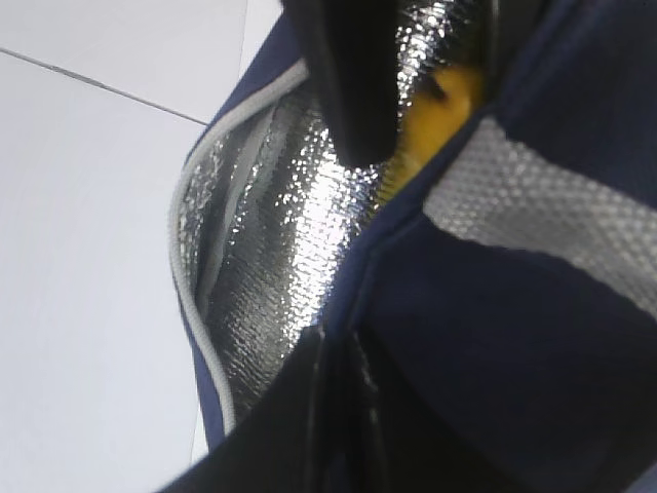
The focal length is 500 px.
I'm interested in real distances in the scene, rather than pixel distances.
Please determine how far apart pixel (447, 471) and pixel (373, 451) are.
1.1 cm
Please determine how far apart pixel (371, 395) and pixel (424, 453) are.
1.7 cm
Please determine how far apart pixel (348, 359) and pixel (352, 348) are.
0.3 cm
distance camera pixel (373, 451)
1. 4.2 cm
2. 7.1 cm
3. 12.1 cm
2. 7.1 cm
